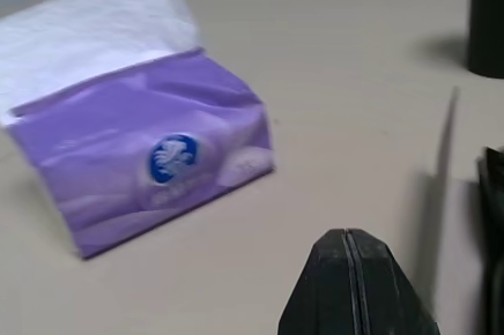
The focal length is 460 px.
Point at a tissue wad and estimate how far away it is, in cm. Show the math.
Pixel: (141, 143)
Edges: (46, 186), (250, 89)
Apparent size = √((250 − 46)² + (186 − 89)²) = 226 px
Real size ≈ 10.9 cm
Distance from the camera = focal length × real size ÷ apparent size = 460 × 10.9 ÷ 226 = 22.2 cm
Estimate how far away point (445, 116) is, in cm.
31.3
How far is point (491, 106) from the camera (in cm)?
31.7
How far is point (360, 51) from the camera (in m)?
0.434
